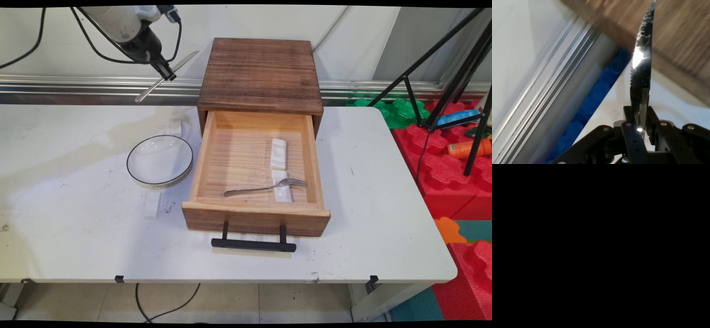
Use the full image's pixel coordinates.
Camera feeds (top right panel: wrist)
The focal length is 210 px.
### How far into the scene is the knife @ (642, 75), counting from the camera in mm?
145

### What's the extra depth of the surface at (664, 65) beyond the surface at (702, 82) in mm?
53

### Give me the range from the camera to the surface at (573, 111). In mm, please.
750

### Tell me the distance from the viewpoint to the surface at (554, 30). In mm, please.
491

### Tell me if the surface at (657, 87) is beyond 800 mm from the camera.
No.

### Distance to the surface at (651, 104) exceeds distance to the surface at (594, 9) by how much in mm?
80

